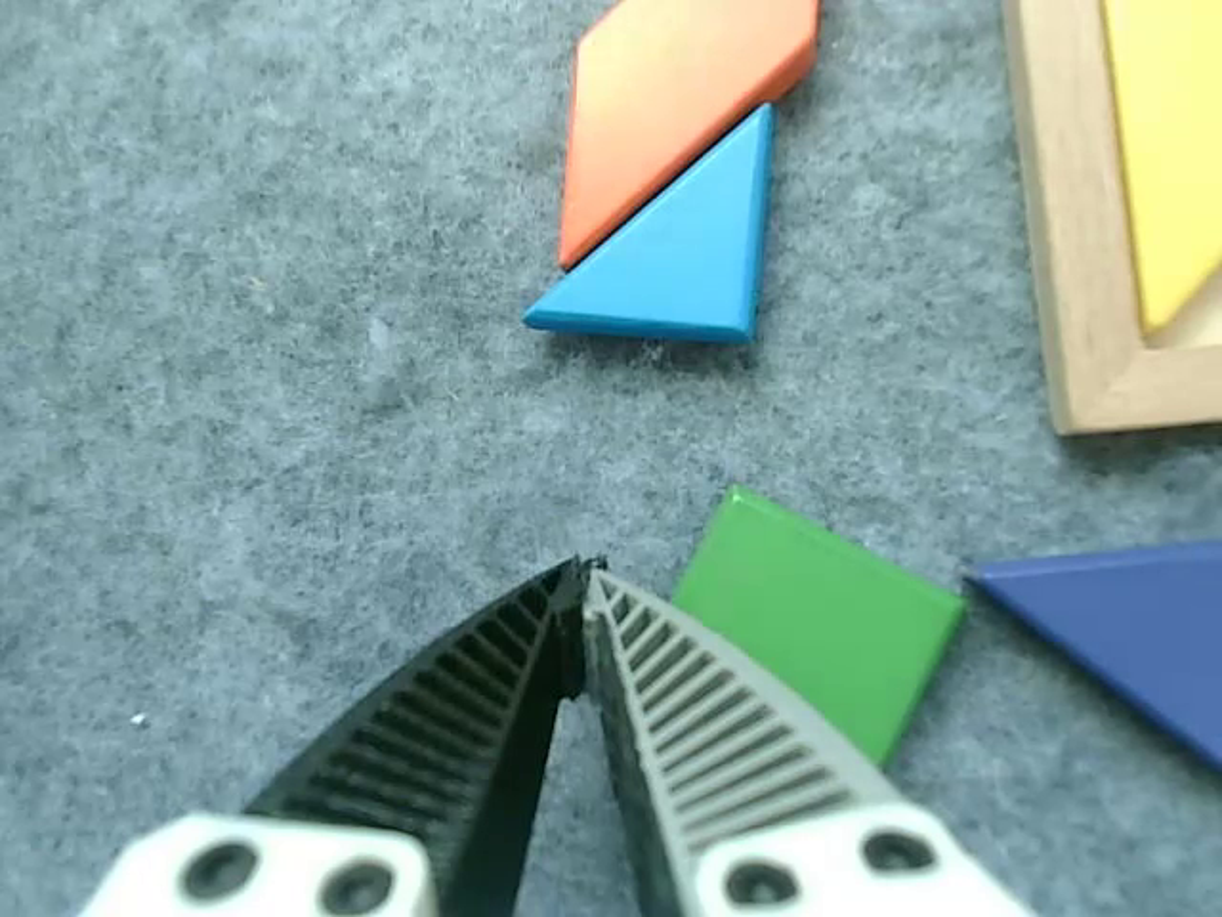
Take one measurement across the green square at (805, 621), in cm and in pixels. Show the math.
Real size ≈ 3.5 cm
Endpoints: (690, 562), (926, 684)
Size in pixels = √((926 - 690)² + (684 - 562)²) = 266 px
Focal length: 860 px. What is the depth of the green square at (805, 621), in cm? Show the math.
Depth = focal length × real size / size in pixels = 860 × 3.5 / 266 = 11.3 cm
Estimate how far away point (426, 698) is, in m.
0.097
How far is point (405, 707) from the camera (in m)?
0.095
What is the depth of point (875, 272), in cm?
12.8
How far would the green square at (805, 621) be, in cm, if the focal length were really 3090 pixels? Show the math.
Depth = focal length × real size / size in pixels = 3090 × 3.5 / 266 = 40.7 cm
